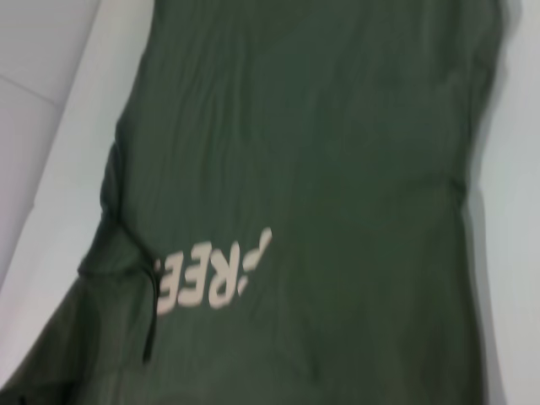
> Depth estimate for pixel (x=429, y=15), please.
33.4 centimeters
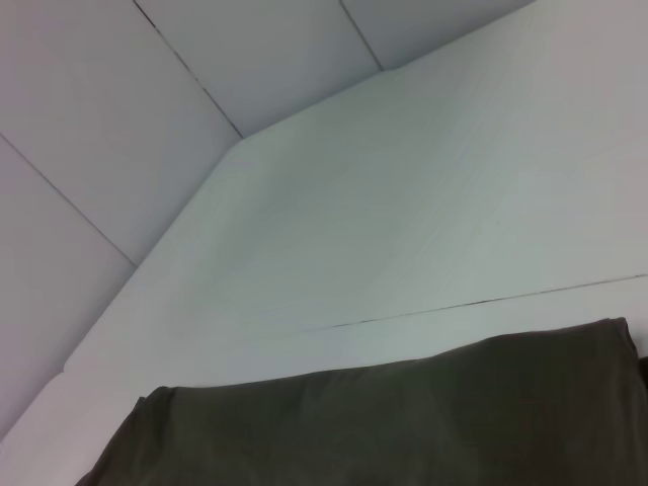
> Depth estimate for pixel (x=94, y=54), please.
107.9 centimeters
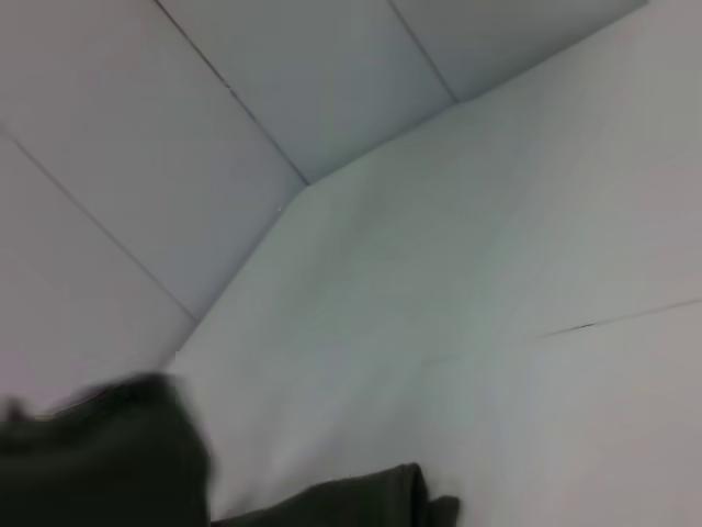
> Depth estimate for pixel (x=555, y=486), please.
36.8 centimeters
